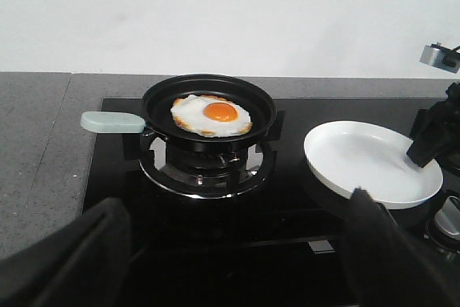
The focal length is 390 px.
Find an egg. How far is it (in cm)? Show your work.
Pixel: (206, 115)
Opposite edges: (172, 115), (249, 115)
Size in the image = 249 - 172 = 77 px
Physical size ≈ 9.6 cm
Depth = focal length × physical size / size in the image = 390 × 9.6 / 77 = 48.6 cm
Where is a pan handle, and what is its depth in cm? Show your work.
Pixel: (94, 122)
Opposite edges: (80, 122), (145, 122)
Size in the image = 145 - 80 = 65 px
Physical size ≈ 6.2 cm
Depth = focal length × physical size / size in the image = 390 × 6.2 / 65 = 37.2 cm
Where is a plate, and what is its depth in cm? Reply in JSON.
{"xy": [350, 155], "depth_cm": 56.9}
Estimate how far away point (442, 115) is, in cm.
47.4
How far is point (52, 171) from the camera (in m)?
0.48
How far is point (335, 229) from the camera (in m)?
0.44
